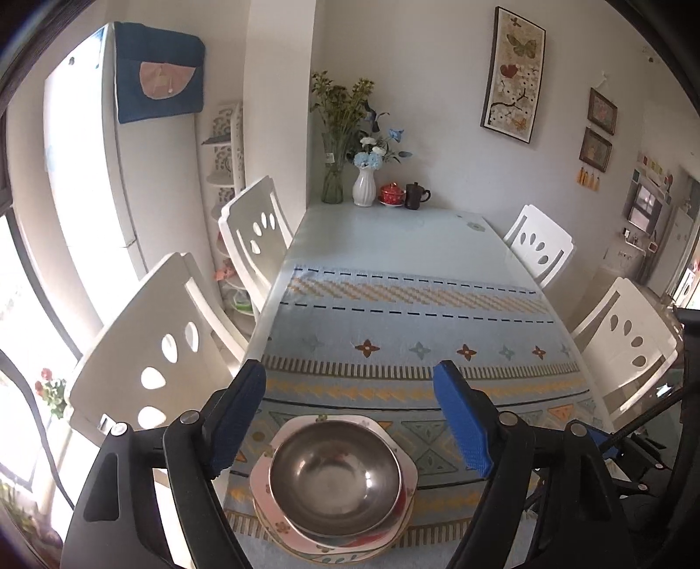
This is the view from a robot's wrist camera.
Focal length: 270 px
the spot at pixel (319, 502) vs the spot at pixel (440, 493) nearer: spot at pixel (319, 502)
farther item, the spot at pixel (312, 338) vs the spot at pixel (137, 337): spot at pixel (312, 338)
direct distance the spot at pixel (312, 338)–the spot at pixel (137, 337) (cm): 31
